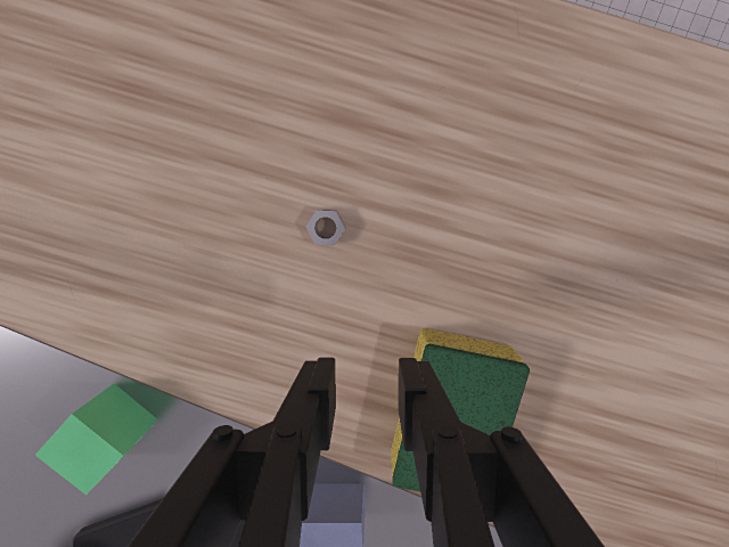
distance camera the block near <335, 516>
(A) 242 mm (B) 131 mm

(A) 242 mm

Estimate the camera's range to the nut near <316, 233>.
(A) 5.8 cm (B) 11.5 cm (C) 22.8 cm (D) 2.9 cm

(C) 22.8 cm

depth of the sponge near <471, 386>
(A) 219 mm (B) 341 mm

(A) 219 mm

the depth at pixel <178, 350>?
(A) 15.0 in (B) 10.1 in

(B) 10.1 in

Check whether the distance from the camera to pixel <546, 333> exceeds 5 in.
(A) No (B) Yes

(B) Yes

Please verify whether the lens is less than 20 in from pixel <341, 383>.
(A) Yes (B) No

(A) Yes

